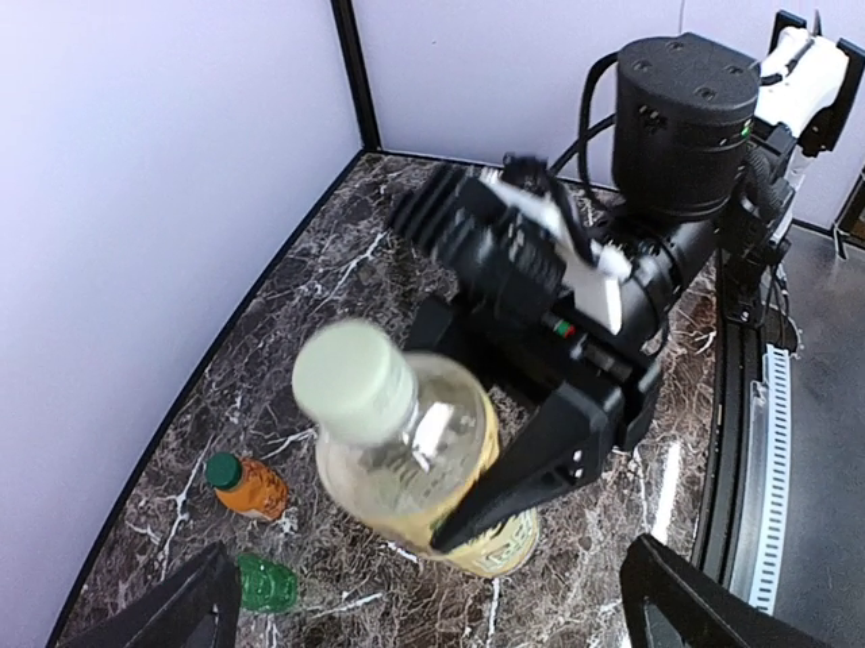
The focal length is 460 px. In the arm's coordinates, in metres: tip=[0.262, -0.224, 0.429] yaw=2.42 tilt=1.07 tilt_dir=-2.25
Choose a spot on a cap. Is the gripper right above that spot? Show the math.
Cap: pixel (223, 471)
Spot straight below the gripper: (469, 614)
Gap right in the picture ≈ -0.240 m
Gap up in the picture ≈ 0.130 m
Picture right, in the arm's axes = (cos(yaw), sin(yaw)) = (cos(2.42), sin(2.42)) = (-0.751, 0.661)
Picture up, in the arm's axes = (-sin(yaw), cos(yaw)) = (-0.661, -0.751)
Move = gap right × picture right + gap up × picture up = -0.240 × (-0.751, 0.661) + 0.130 × (-0.661, -0.751) = (0.094, -0.256) m
Target = tip + move = (0.262, -0.224) + (0.094, -0.256) = (0.356, -0.480) m
Length of the move = √(0.094² + (-0.256)²) = 0.273 m
Lined up (within 0.02 m)? 0.273 ≥ 0.02, so no
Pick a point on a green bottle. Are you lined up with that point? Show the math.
Green bottle: pixel (268, 581)
Spot straight below the gripper: (469, 614)
Gap right in the picture ≈ -0.193 m
Gap up in the picture ≈ 0.026 m
Picture right, in the arm's axes = (cos(yaw), sin(yaw)) = (cos(2.42), sin(2.42)) = (-0.751, 0.661)
Picture up, in the arm's axes = (-sin(yaw), cos(yaw)) = (-0.661, -0.751)
Move = gap right × picture right + gap up × picture up = -0.193 × (-0.751, 0.661) + 0.026 × (-0.661, -0.751) = (0.128, -0.147) m
Target = tip + move = (0.262, -0.224) + (0.128, -0.147) = (0.390, -0.371) m
Length of the move = √(0.128² + (-0.147)²) = 0.195 m
Lined up (within 0.02 m)? 0.195 ≥ 0.02, so no
